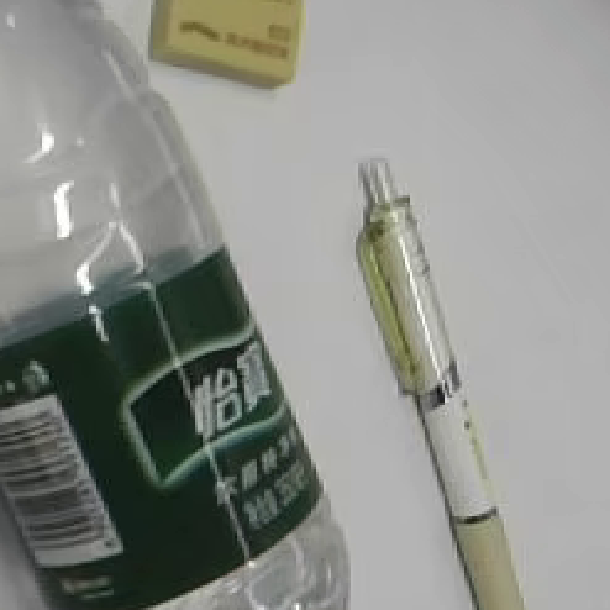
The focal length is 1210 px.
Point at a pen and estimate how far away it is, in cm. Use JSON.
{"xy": [396, 265], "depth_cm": 29.1}
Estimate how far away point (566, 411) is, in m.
0.331
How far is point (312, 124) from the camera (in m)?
0.288
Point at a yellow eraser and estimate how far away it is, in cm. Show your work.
Pixel: (221, 20)
Endpoints: (156, 4), (299, 40)
Size in the image = √((299 - 156)² + (40 - 4)²) = 147 px
Actual size ≈ 3.3 cm
Depth = focal length × actual size / size in the image = 1210 × 3.3 / 147 = 27.2 cm
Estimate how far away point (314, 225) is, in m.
0.289
